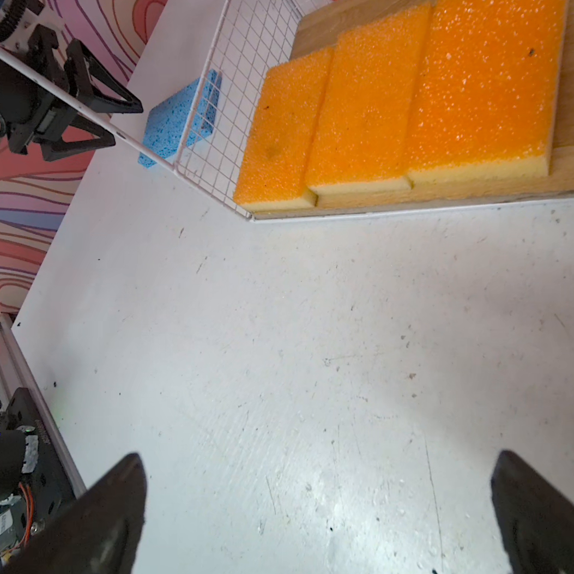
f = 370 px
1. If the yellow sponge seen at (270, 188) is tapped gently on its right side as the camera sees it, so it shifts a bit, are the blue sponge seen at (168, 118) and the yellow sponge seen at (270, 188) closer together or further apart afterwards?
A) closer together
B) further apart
A
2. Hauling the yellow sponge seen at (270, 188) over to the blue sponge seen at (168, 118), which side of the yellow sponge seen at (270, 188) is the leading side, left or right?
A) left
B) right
A
